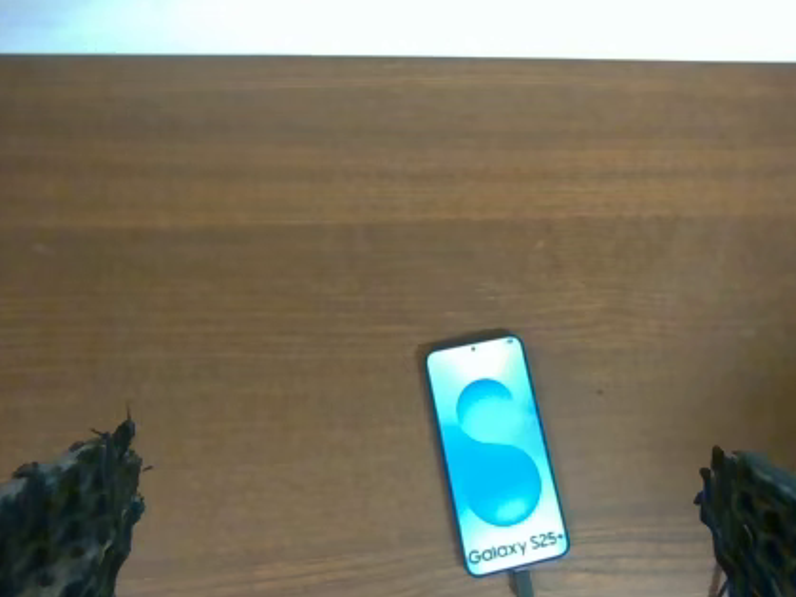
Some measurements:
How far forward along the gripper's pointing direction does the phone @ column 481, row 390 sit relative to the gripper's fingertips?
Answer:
12 inches
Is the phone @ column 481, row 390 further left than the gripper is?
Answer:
no
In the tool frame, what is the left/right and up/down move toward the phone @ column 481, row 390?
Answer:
right by 1 inch and down by 8 inches
